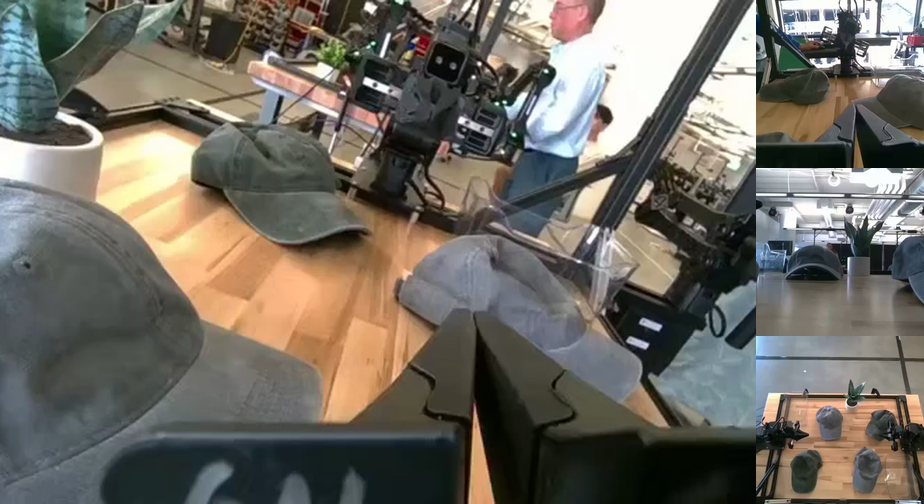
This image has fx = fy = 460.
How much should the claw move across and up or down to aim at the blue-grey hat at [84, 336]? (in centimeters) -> 16.8 to the left, then 4.7 down
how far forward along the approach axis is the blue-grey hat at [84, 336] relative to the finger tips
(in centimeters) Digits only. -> 7.8
